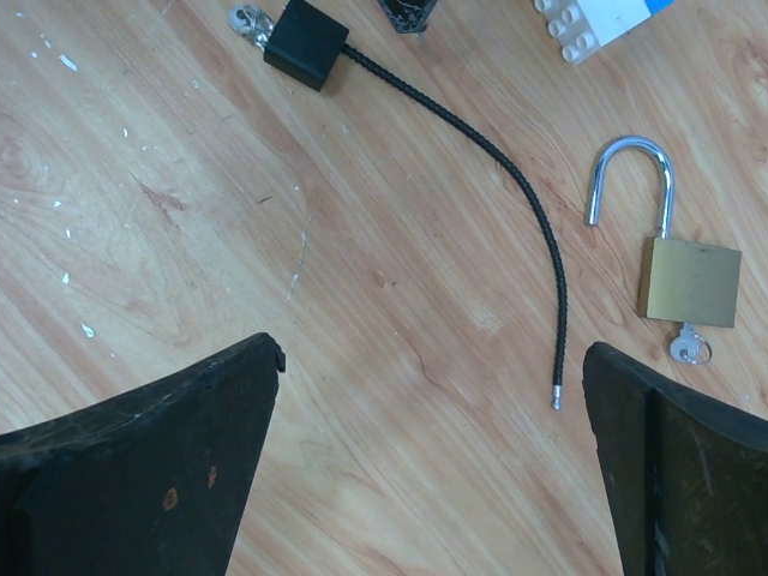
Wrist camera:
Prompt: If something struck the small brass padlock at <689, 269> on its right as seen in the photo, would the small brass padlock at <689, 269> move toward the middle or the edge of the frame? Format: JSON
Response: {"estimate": "the middle"}

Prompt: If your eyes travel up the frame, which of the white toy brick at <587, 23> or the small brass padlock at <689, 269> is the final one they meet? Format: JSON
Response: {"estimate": "the white toy brick"}

